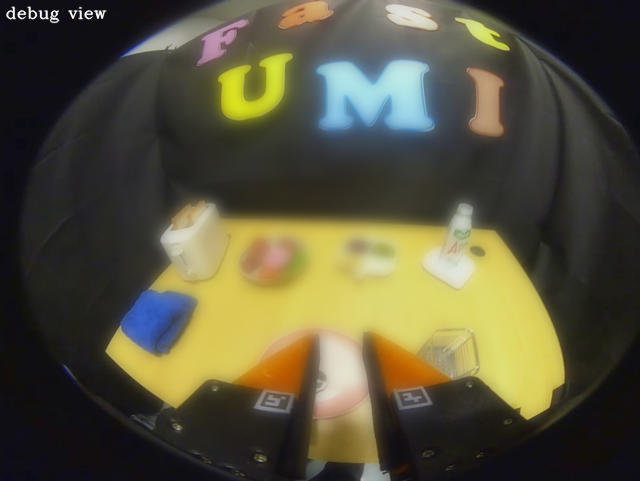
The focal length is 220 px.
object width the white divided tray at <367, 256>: 15.8 centimeters
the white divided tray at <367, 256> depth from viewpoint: 57.0 centimeters
